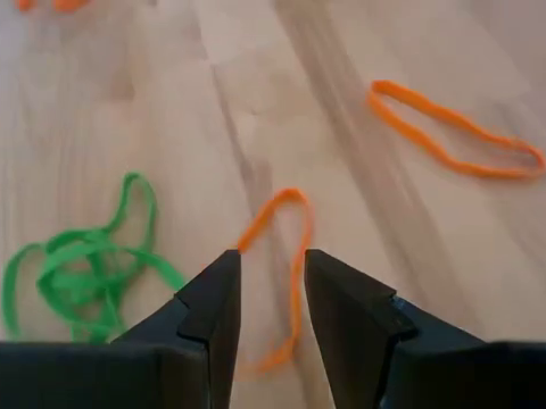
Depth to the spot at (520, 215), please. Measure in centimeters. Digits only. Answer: 15.1
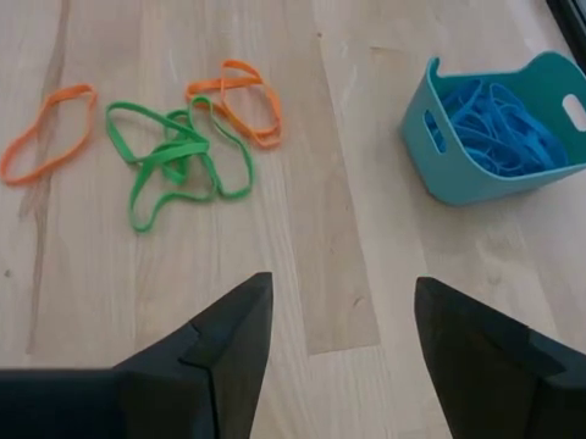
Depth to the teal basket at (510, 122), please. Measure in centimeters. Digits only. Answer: 30.8
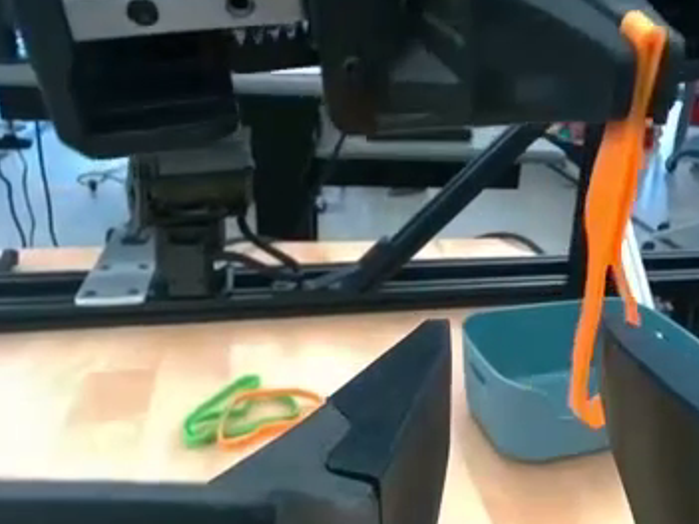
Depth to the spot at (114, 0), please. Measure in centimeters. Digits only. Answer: 14.2
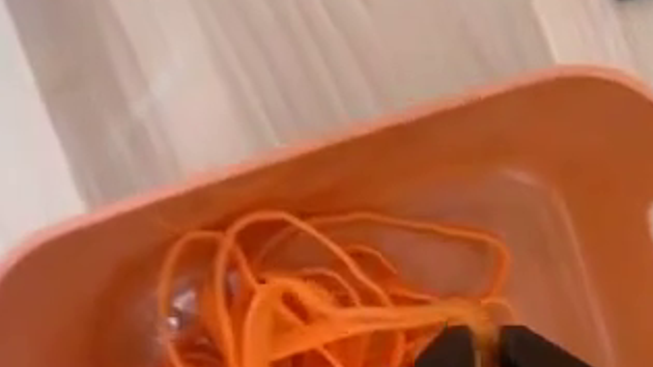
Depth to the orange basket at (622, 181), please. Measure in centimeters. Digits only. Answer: 15.7
